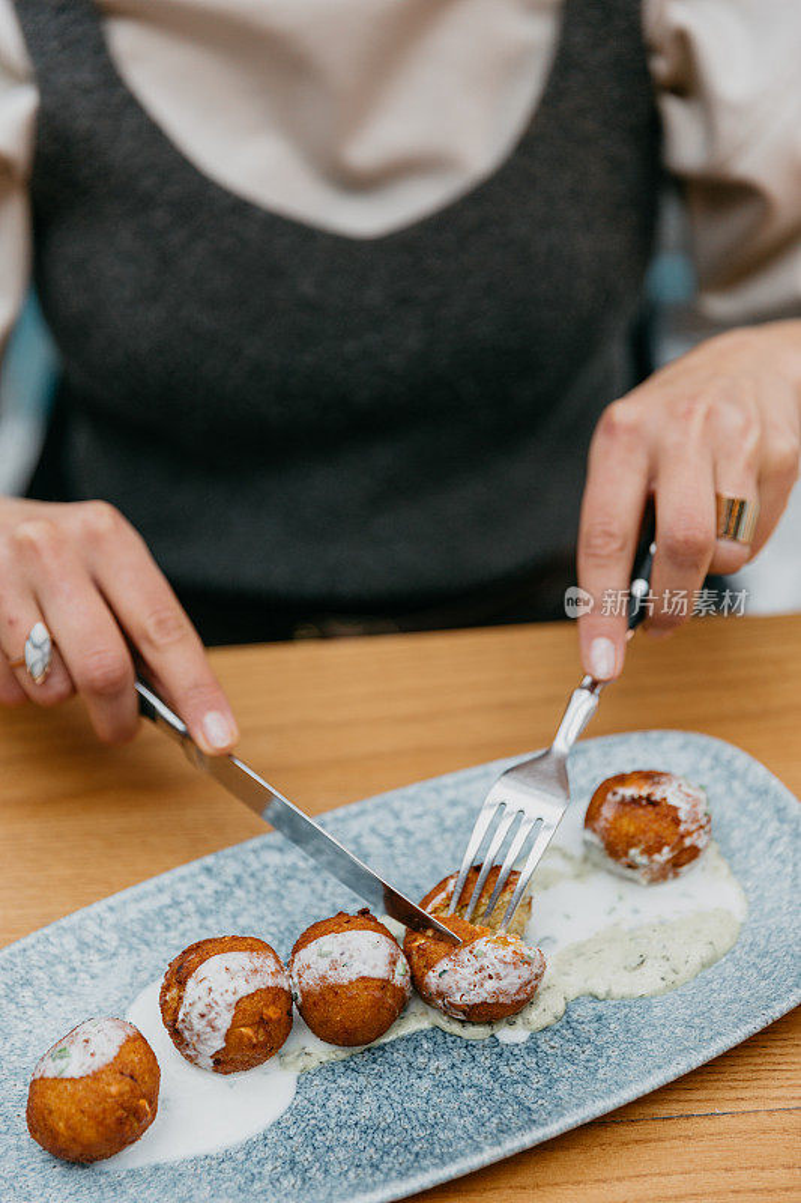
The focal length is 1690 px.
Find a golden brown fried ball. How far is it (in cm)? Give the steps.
Position in the image: (227, 1003)
Edge pixels: (226, 1072), (227, 936)
Apparent size = sqrt((227 - 226)**2 + (1072 - 936)**2) = 136 px
Real size ~ 4.1 cm
Distance from the camera = focal length * real size / apparent size = 1690 * 4.1 / 136 = 50.9 cm
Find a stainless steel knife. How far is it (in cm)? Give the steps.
Position in the image: (292, 823)
Edge pixels: (136, 687), (460, 943)
Apparent size = sqrt((460 - 136)**2 + (943 - 687)**2) = 413 px
Real size ~ 13.8 cm
Distance from the camera = focal length * real size / apparent size = 1690 * 13.8 / 413 = 56.5 cm
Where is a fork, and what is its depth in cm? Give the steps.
Position in the image: (538, 785)
Edge pixels: (469, 918), (655, 545)
Apparent size = sqrt((655 - 469)**2 + (918 - 545)**2) = 417 px
Real size ~ 14.4 cm
Distance from the camera = focal length * real size / apparent size = 1690 * 14.4 / 417 = 58.4 cm
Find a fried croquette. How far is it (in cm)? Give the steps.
Position in the image: (93, 1090)
Edge pixels: (51, 1152), (136, 1029)
Apparent size = sqrt((136 - 51)**2 + (1152 - 1029)**2) = 150 px
Real size ~ 4.3 cm
Distance from the camera = focal length * real size / apparent size = 1690 * 4.3 / 150 = 48.4 cm
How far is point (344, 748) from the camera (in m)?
0.652
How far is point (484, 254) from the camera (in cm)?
72.8
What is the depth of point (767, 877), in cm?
57.0
